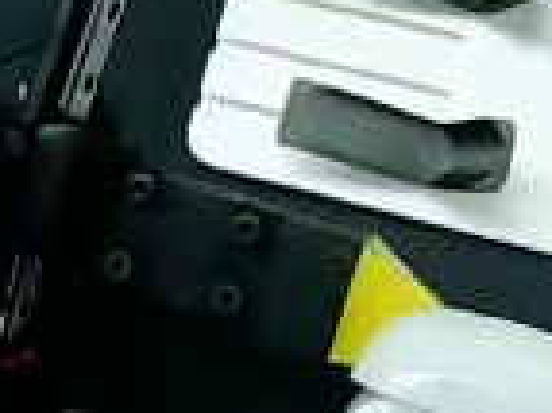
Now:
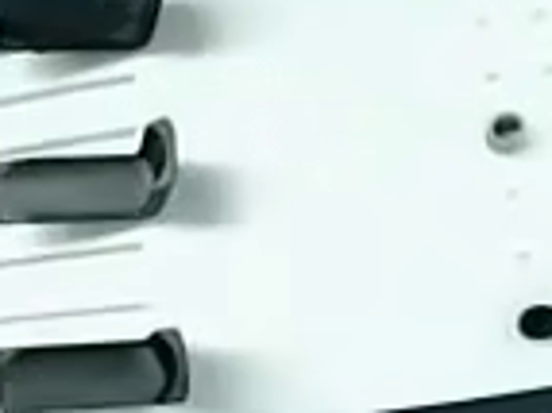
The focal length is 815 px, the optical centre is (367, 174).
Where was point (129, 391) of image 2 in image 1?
[409, 166]
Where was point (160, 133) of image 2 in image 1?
out of view
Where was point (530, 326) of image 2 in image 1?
out of view
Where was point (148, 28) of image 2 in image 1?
out of view
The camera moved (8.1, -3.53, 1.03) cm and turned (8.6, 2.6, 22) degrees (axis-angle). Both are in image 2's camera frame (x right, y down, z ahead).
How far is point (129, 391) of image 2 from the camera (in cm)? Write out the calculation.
Same point in image 1: (409, 166)
Lens distortion: too large to triangulate
Depth ≈ 22.9 cm
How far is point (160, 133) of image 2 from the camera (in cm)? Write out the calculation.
Same point in image 1: out of view, so can't triangulate
Depth ≈ 23.2 cm
